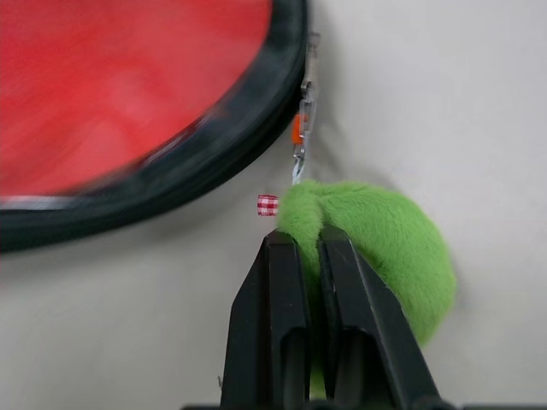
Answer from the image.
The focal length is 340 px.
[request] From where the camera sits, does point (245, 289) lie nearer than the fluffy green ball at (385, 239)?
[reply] yes
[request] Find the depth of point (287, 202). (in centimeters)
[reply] Approximately 9.5 centimeters.
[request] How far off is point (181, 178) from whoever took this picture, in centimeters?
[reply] Approximately 11.0 centimeters.
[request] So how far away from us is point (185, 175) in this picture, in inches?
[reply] Point (185, 175) sits about 4.3 inches away.
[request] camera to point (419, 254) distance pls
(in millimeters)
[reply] It's 93 millimeters away.
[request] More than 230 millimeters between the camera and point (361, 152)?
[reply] no
